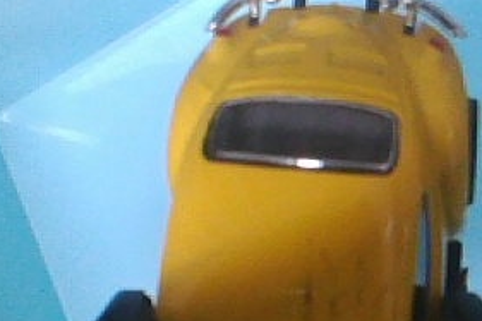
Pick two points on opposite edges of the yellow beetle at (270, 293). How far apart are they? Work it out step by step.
Physical size ≈ 3.5 cm
Edge pixels: (160, 284), (438, 307)
Apparent size = sqrt((438 - 160)^2 + (307 - 284)^2) = 279 px
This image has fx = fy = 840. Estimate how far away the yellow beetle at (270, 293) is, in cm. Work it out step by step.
Distance from the camera = focal length * physical size / apparent size = 840 * 3.5 / 279 = 10.5 cm
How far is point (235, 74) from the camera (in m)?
0.115
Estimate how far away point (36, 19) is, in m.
0.319
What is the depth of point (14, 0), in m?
0.303
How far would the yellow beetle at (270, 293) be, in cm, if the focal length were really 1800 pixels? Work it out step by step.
Distance from the camera = focal length * physical size / apparent size = 1800 * 3.5 / 279 = 22.6 cm
